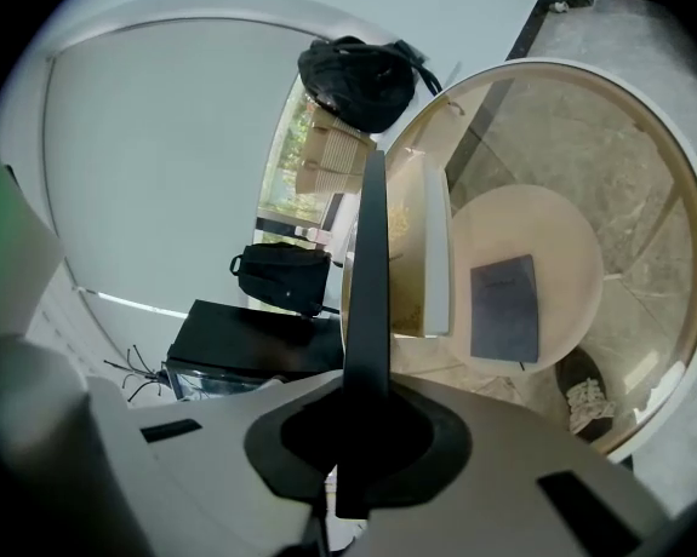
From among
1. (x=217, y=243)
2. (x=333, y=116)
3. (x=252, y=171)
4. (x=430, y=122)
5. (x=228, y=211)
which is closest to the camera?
(x=430, y=122)

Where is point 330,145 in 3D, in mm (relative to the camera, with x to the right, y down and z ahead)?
(-77, -511, 623)

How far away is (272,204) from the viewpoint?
1059 mm

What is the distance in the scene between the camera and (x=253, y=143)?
26.96 inches

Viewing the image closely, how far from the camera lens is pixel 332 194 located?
991 mm

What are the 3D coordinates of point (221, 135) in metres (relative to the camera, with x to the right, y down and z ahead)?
(-0.586, -0.644, 0.627)

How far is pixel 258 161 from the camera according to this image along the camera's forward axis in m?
0.738

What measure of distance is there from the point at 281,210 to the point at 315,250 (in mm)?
395

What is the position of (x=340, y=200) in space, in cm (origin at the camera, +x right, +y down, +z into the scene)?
(-5.2, -44.1, 99.6)

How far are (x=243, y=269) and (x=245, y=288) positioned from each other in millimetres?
108

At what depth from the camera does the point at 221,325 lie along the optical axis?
0.842 metres

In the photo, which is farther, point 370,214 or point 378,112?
point 378,112

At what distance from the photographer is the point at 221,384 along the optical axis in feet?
2.194

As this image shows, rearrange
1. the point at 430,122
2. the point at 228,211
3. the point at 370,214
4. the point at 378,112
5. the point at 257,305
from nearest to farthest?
the point at 370,214 → the point at 430,122 → the point at 378,112 → the point at 228,211 → the point at 257,305

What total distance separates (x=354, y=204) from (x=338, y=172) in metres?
0.160

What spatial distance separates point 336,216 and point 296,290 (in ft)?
1.539

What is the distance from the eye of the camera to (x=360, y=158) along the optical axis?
26.03 inches

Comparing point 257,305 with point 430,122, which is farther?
point 257,305

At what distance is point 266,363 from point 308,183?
82.0 cm

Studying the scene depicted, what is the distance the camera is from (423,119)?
30.7 centimetres

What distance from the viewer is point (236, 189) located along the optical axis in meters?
0.795

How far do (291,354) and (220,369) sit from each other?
342 millimetres
